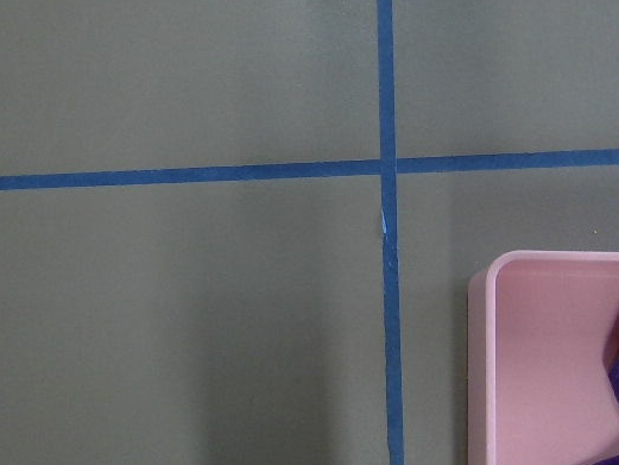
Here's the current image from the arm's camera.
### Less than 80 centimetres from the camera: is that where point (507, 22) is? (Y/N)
Y

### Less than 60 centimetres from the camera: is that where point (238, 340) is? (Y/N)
Y

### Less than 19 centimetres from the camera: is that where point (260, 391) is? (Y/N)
N

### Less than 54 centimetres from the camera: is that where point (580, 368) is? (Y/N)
Y

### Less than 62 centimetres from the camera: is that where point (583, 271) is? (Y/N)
Y

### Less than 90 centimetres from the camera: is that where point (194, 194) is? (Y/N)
Y

